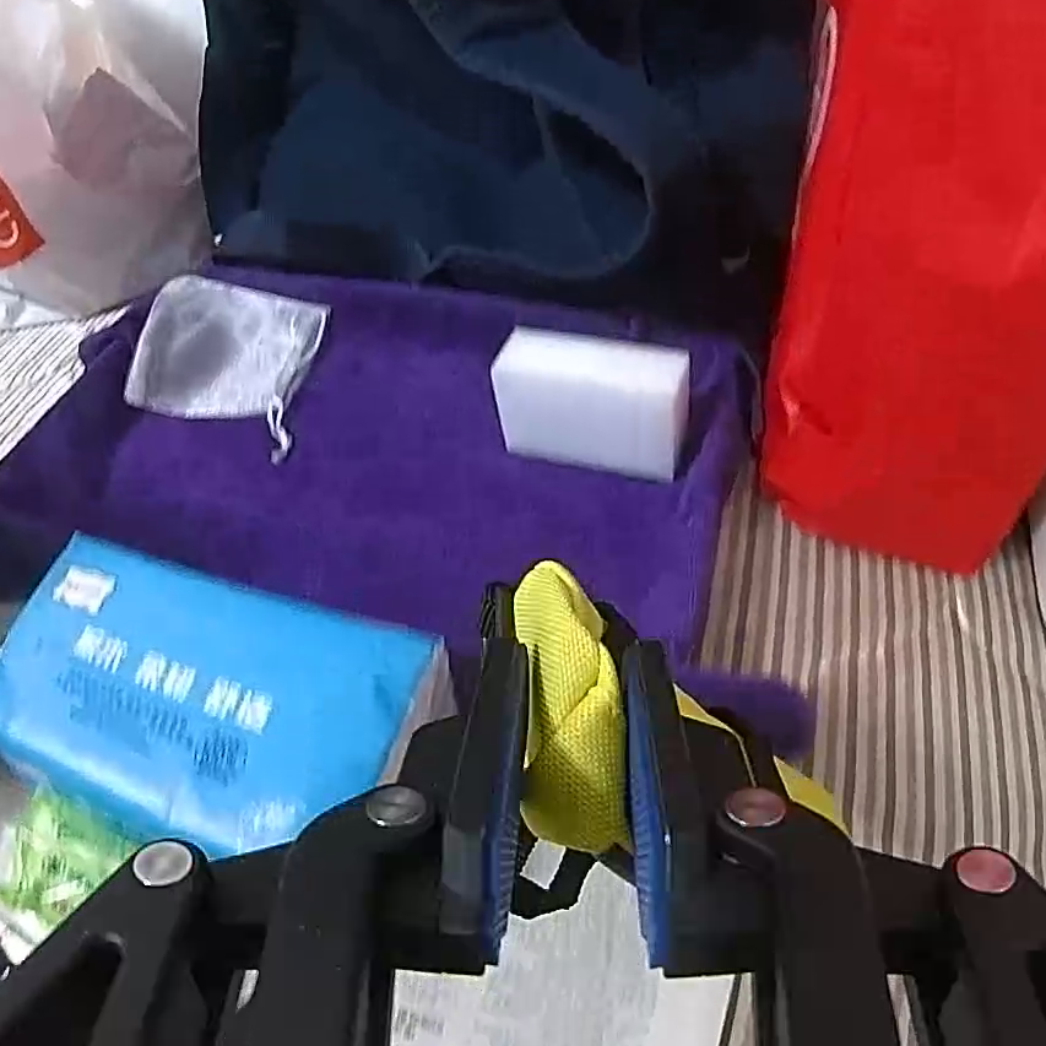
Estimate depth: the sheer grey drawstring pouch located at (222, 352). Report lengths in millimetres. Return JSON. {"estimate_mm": 390}
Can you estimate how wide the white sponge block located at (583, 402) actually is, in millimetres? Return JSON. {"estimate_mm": 57}
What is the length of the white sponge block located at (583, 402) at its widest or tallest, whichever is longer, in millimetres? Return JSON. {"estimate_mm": 85}
